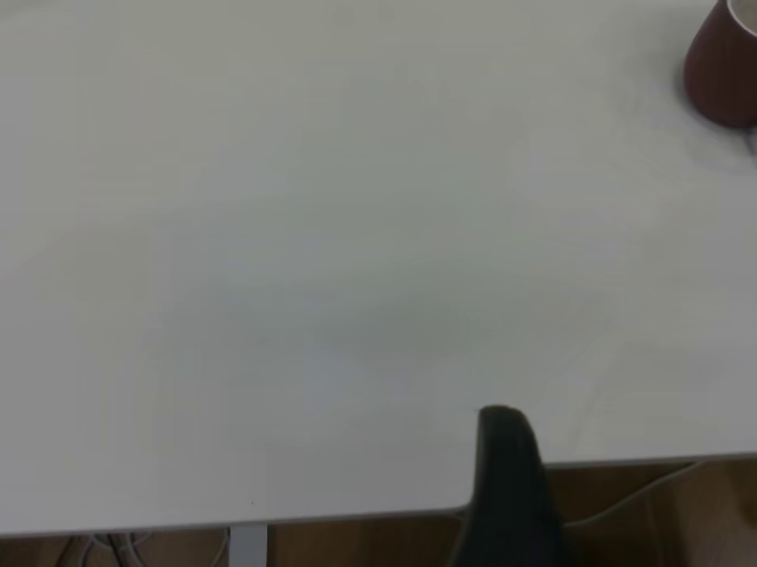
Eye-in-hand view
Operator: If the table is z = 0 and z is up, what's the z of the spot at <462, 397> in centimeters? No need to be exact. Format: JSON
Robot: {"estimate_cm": 0}
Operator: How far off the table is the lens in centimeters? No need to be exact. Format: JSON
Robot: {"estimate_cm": 46}
